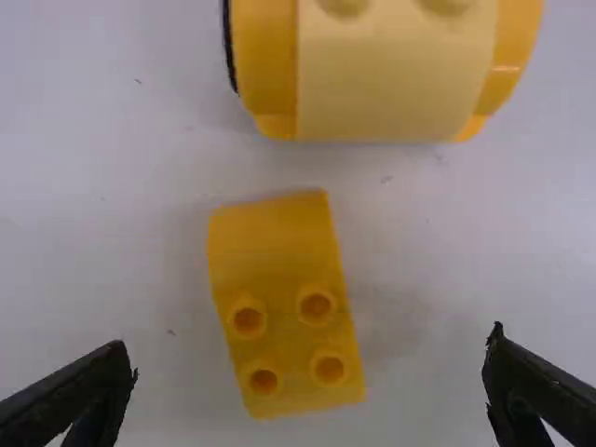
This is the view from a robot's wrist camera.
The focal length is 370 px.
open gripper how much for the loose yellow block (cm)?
3.1

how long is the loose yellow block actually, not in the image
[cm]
5.7

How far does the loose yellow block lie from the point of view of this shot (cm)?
8.7

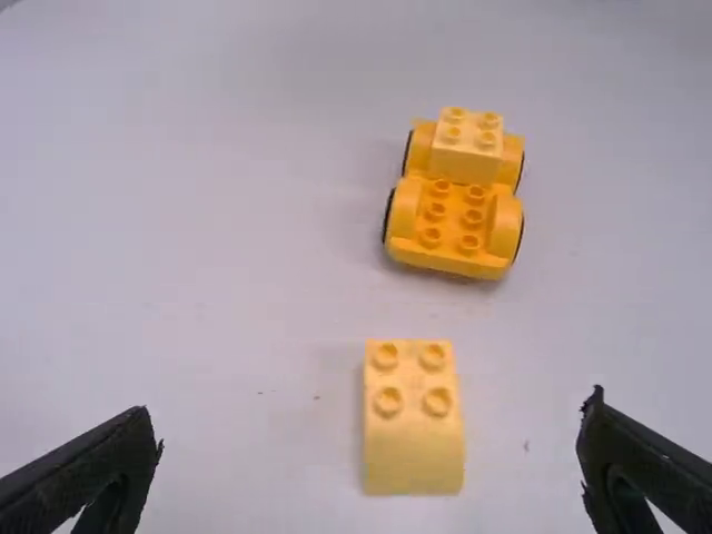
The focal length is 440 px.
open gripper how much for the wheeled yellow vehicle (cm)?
5.6

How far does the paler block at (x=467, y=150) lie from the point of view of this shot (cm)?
20.0

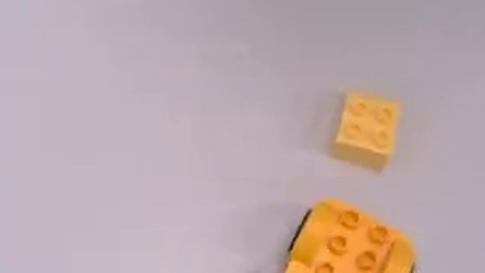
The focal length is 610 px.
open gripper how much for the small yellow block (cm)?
3.4

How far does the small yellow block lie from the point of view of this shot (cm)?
34.3

